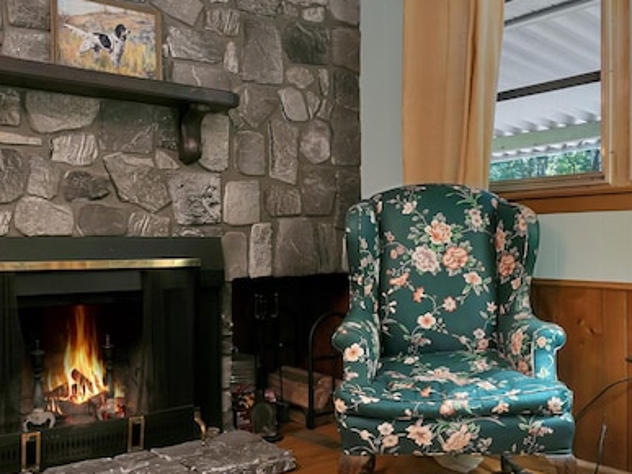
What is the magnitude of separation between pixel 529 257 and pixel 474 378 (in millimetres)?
568

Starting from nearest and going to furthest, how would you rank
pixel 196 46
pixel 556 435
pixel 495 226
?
pixel 556 435
pixel 495 226
pixel 196 46

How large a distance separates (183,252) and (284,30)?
3.98ft

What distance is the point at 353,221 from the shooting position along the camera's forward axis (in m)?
2.53

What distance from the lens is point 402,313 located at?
2522 millimetres

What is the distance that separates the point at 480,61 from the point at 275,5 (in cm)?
108

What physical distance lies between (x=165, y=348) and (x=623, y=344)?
1783mm

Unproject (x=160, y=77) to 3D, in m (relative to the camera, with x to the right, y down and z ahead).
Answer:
(-0.64, -0.66, 2.99)

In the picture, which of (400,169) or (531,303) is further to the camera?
(400,169)

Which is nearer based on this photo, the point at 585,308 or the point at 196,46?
the point at 585,308

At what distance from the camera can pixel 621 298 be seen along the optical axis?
2.47 meters

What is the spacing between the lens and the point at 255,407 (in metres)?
3.19

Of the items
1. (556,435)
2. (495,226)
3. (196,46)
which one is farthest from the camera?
(196,46)

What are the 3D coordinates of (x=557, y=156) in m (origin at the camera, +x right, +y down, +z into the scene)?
(1.01, -0.34, 2.84)

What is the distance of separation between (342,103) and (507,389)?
203cm

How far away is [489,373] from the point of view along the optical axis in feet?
7.04

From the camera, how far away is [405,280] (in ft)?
8.35

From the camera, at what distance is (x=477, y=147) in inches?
113

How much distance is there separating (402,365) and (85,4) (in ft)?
6.07

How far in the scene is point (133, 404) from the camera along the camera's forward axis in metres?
2.84

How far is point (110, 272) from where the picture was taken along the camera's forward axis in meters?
2.76

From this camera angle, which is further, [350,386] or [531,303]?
[531,303]

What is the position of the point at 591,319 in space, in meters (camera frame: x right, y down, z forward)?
(1.06, 0.32, 2.57)
